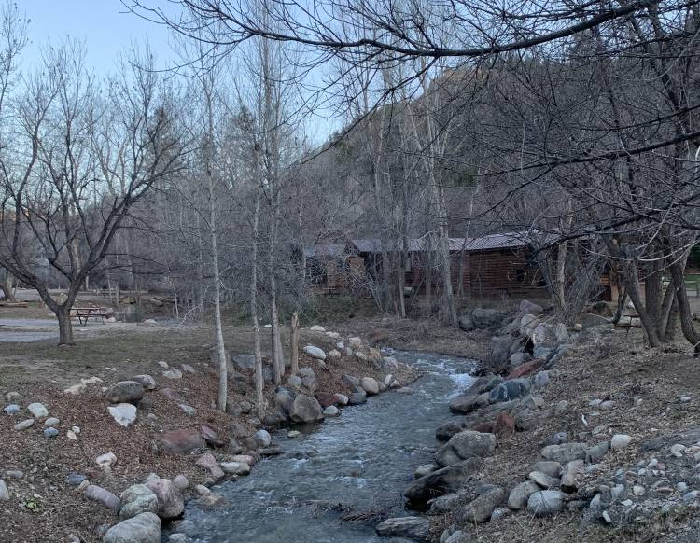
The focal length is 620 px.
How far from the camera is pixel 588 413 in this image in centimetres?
754

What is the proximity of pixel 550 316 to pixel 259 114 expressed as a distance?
11.3 metres

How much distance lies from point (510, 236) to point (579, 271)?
1204 cm

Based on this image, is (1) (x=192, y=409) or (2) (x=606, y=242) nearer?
(2) (x=606, y=242)

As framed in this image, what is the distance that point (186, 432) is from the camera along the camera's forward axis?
30.9 feet

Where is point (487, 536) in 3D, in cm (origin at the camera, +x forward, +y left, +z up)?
(535, -119, -229)

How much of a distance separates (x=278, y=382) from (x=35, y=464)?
620 centimetres

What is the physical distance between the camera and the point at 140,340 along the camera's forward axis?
46.2ft

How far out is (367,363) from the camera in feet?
54.1

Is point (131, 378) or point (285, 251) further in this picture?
point (285, 251)

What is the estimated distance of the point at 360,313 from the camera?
28.6m

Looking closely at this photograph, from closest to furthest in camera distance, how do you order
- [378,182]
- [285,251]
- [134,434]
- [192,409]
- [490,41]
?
[490,41]
[134,434]
[192,409]
[285,251]
[378,182]

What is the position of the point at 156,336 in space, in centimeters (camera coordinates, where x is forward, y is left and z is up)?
(1509, 472, -158)

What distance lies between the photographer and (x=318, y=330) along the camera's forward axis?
18516mm

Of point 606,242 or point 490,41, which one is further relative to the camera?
point 606,242

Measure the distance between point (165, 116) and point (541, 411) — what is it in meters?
8.26

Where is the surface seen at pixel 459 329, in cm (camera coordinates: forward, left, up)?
(2389, -423, -225)

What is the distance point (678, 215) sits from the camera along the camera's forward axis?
353cm

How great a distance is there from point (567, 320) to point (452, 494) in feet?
36.0

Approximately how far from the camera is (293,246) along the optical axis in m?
14.7

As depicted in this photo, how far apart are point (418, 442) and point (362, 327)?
15784mm

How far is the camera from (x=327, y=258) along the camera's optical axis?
20234 millimetres

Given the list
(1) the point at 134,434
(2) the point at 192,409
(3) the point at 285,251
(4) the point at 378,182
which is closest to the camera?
(1) the point at 134,434
